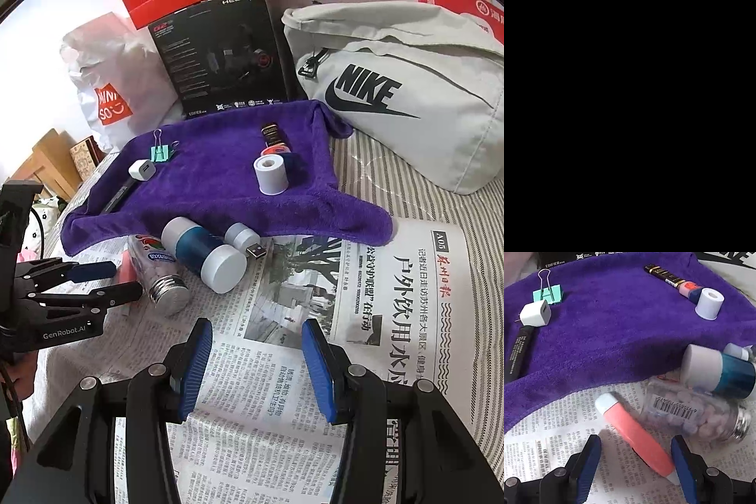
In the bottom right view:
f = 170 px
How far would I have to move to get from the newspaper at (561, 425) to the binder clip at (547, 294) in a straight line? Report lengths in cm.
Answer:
About 17.7 cm apart.
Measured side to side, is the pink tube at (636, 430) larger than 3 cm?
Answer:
No
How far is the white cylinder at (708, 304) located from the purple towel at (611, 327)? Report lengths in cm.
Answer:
My estimate is 11.6 cm.
